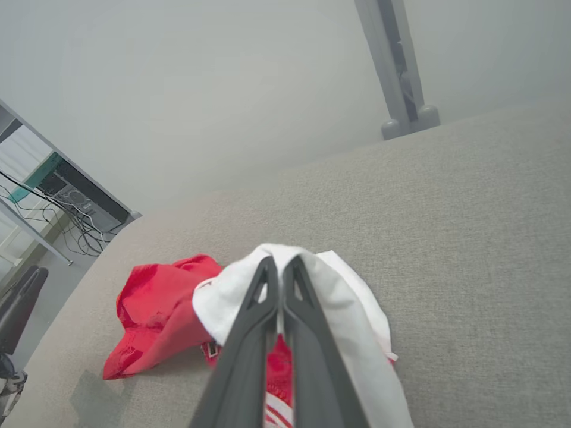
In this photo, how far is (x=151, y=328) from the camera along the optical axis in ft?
1.010

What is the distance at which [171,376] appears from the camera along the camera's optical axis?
298 millimetres

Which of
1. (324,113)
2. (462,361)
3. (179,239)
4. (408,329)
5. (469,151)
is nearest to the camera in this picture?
(462,361)

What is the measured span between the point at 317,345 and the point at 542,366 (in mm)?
188

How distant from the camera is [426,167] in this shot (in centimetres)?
33.3

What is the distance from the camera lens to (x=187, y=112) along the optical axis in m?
0.762

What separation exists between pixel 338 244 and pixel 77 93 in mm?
849

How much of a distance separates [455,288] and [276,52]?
1.875 feet

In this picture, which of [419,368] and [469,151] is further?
[469,151]

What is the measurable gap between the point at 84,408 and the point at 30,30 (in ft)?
2.711

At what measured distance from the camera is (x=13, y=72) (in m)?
0.766

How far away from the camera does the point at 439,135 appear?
14.54 inches

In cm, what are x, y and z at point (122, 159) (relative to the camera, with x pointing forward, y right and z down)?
(93.4, -51.7, -17.2)

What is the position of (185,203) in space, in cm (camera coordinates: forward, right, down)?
(61.5, -21.0, -2.2)

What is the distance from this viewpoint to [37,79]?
76.9 cm

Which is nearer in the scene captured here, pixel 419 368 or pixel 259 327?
pixel 259 327

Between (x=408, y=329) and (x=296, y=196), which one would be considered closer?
(x=408, y=329)

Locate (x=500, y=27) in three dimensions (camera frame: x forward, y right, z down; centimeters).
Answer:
(51.2, 36.1, -31.5)

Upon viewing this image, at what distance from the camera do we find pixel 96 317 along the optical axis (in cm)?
45.5

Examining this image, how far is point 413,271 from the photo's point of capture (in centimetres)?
24.6

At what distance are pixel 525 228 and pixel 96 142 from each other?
1047mm

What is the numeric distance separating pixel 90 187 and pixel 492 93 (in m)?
1.919

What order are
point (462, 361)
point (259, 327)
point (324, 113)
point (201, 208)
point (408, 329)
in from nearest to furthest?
point (259, 327) < point (462, 361) < point (408, 329) < point (201, 208) < point (324, 113)
